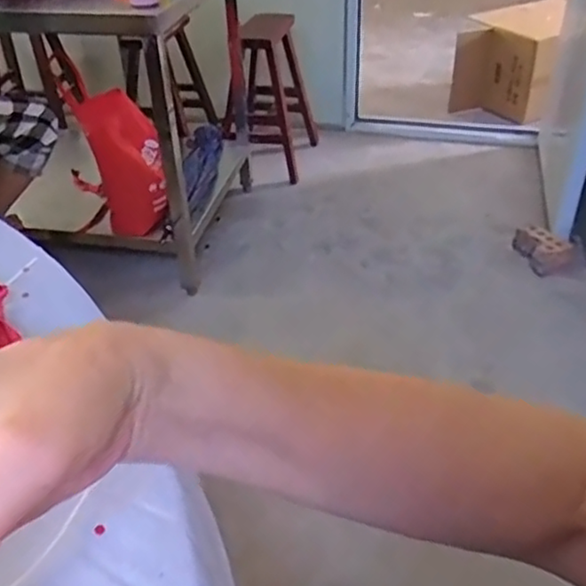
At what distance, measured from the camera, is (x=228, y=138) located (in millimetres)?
2203

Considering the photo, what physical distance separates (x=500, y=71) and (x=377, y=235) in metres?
1.107

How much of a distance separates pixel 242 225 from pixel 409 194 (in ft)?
1.863

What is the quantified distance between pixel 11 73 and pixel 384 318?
6.015 feet

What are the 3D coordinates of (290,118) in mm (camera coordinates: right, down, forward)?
(-8, -653, 2405)

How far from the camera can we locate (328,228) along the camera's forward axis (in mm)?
2061

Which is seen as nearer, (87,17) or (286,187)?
(87,17)

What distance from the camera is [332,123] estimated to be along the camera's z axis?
2618 millimetres

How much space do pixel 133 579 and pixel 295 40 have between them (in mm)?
2416

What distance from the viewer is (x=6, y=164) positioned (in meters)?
1.570

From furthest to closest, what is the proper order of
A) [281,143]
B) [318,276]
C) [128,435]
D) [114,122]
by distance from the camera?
[281,143], [318,276], [114,122], [128,435]

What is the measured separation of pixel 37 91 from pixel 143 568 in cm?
262.6

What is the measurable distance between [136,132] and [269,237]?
1.710 ft

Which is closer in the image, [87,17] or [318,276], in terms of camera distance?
[87,17]

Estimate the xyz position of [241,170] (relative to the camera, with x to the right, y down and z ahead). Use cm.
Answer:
(-17.9, -43.3, 226.7)

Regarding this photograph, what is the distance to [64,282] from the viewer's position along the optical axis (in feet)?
1.678

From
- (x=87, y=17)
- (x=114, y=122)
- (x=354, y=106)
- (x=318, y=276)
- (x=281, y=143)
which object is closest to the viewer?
(x=87, y=17)

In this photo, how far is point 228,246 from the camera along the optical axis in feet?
7.055

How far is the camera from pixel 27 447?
16.2cm

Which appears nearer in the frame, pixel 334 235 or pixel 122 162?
pixel 122 162

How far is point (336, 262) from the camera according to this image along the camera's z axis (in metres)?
1.955

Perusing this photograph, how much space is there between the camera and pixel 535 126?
8.515 feet

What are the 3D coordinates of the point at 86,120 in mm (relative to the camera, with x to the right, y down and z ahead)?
(-520, -436, 1619)
